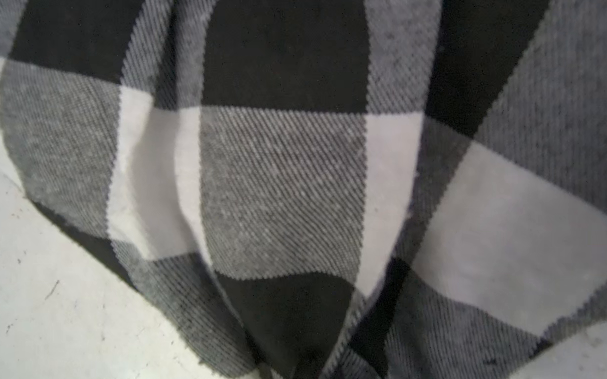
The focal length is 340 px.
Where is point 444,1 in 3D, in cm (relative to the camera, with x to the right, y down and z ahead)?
(3.4, -4.3, 8.0)

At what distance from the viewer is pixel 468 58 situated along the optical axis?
81mm

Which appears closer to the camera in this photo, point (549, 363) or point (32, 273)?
point (549, 363)

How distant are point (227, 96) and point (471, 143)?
64mm

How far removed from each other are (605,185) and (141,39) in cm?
12.1

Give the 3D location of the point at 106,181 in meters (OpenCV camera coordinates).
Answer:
(-0.056, -0.002, 0.098)

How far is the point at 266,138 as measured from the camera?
0.085 metres

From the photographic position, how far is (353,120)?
8.0cm

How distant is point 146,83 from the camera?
0.094 meters

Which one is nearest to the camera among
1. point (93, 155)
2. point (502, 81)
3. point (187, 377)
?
point (502, 81)

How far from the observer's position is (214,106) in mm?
90

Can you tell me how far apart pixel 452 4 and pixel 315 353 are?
0.091m

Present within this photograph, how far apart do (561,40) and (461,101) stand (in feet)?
0.077

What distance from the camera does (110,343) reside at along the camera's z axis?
0.509 ft

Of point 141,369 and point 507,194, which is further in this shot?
point 141,369

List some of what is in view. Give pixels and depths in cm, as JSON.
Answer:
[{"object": "checked shirt", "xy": [282, 129], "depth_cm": 8.4}]

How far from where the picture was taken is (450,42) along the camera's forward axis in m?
0.081

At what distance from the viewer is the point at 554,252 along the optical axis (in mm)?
81
